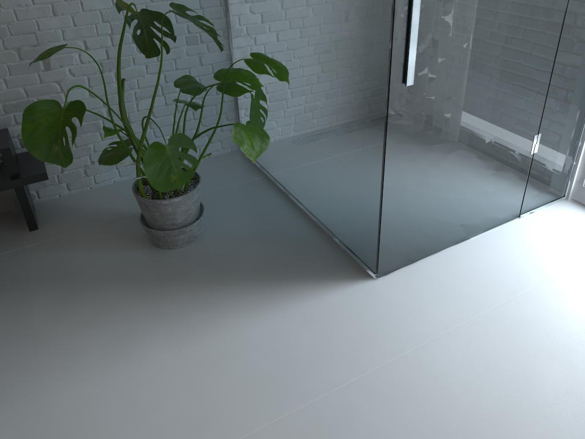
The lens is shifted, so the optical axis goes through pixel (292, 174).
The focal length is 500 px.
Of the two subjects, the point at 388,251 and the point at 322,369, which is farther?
the point at 388,251

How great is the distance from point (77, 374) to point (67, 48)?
4.99 feet

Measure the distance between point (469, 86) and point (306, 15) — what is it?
2.27 feet

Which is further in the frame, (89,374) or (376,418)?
(89,374)

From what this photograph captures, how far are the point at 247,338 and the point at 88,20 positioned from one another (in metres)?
1.68

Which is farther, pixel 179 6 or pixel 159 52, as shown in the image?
pixel 159 52

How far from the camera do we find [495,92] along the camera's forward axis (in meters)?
1.94

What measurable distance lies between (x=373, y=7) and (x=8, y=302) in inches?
71.1

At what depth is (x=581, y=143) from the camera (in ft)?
7.84

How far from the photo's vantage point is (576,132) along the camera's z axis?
2343 mm

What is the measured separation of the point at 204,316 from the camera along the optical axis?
1.93 m

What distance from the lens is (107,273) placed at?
85.5 inches

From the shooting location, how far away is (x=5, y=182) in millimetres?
2274

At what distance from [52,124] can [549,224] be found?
216cm

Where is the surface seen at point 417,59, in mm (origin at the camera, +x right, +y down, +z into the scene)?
(416, -382, 1675)

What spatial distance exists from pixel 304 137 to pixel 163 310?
97 centimetres

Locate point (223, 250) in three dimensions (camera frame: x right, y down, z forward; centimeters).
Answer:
(-31, 34, 228)

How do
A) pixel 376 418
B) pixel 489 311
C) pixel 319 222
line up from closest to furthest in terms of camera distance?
pixel 376 418, pixel 489 311, pixel 319 222

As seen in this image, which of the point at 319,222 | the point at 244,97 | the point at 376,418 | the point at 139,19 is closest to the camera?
the point at 376,418

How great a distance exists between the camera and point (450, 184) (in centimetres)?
205

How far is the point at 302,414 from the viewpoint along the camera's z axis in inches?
61.5

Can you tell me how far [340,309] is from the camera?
1939 mm

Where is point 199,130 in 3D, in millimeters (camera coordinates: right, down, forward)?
(-546, -258, 2968)
